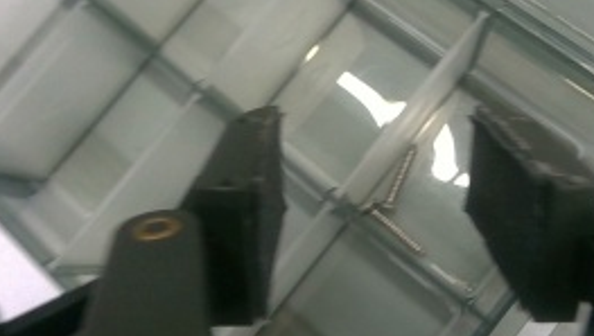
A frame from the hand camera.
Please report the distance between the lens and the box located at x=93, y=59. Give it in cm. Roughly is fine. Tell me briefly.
17 centimetres, roughly.
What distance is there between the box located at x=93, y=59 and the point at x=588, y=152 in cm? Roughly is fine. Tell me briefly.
16 centimetres
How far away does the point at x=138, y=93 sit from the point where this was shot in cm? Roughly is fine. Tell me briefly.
Its depth is about 19 centimetres.
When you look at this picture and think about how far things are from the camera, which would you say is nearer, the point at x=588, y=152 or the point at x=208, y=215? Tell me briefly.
It looks like the point at x=208, y=215 is nearer.
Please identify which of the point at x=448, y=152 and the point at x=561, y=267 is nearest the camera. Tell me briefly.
The closer one is the point at x=561, y=267.
